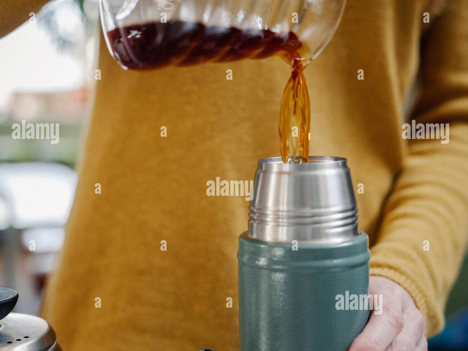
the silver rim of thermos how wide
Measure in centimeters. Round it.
It's about 7 cm across.
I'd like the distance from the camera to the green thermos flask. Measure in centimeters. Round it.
Maybe 54 cm.
